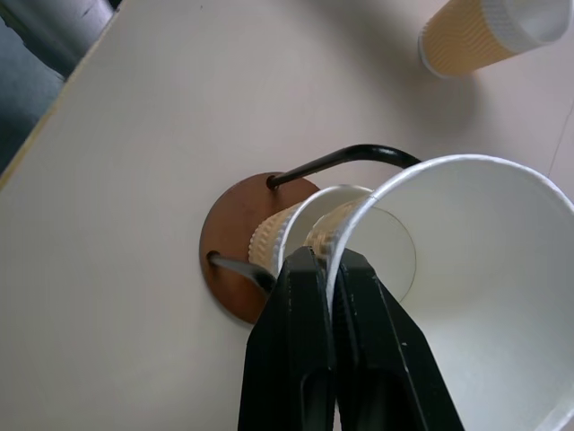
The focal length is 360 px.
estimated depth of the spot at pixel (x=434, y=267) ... 134 mm.
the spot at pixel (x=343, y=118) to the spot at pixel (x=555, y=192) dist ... 215 mm.
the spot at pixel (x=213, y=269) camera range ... 229 mm.
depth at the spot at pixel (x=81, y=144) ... 208 mm.
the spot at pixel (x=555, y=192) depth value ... 80 mm.
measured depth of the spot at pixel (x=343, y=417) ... 64 mm.
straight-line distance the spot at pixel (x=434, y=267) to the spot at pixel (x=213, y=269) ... 140 mm.
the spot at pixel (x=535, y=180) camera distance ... 79 mm.
